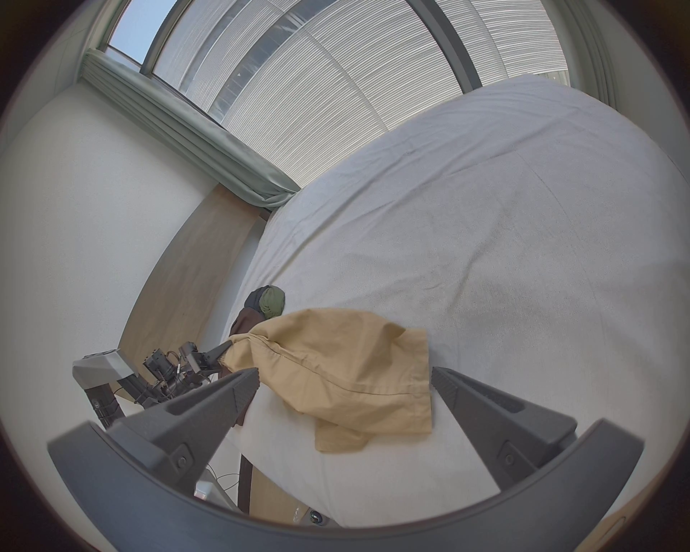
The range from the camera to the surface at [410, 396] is 20.4 centimetres.
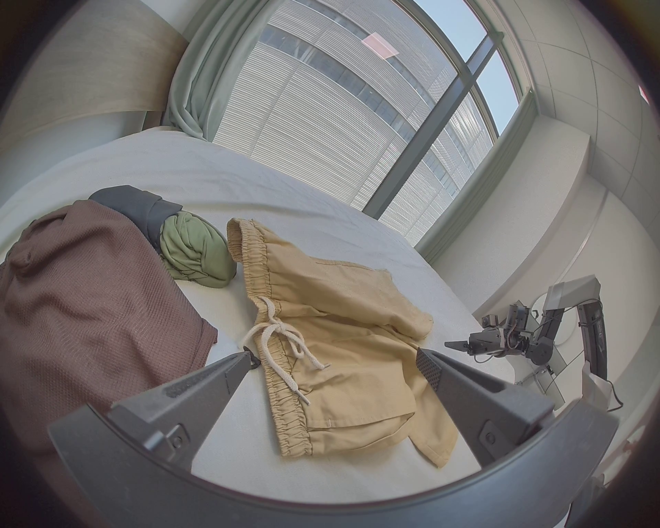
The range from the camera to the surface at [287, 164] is 110.3 centimetres.
